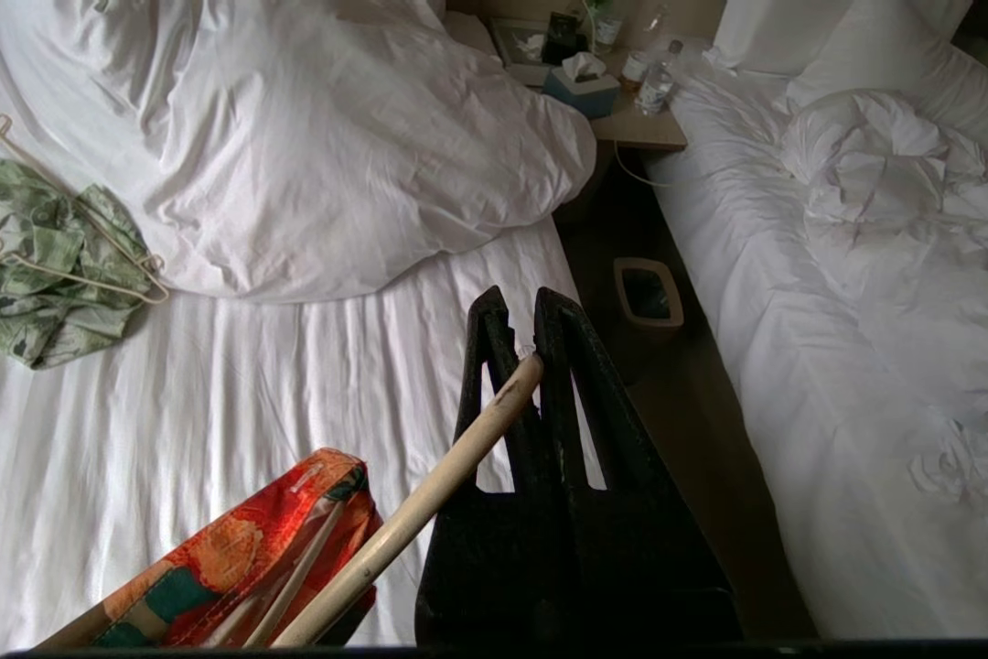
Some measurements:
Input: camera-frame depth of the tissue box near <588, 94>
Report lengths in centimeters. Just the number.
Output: 142.8
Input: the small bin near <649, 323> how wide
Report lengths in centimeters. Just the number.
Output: 15.3
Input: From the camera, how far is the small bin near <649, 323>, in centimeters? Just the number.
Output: 142.8
